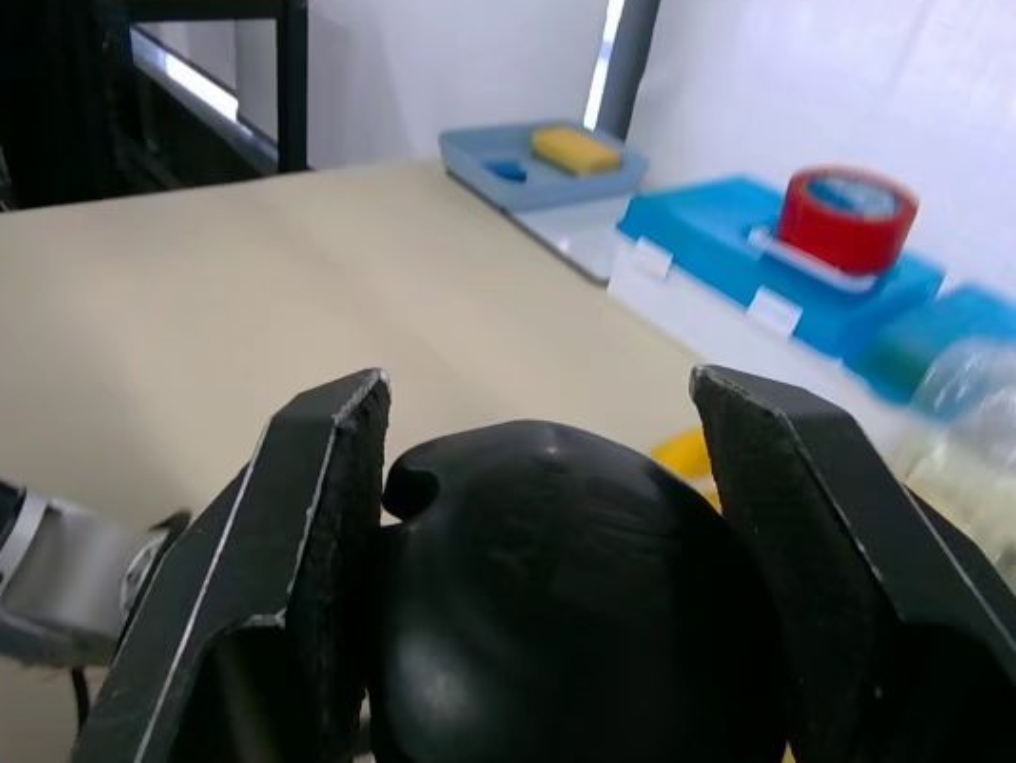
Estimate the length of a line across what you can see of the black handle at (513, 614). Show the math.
True span ≈ 4.0 cm
Endpoints: (368, 614), (773, 614)
Span in pixels = 773 - 368 = 405 px
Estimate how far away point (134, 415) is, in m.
0.50
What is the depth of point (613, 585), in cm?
6.9
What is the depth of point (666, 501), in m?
0.08
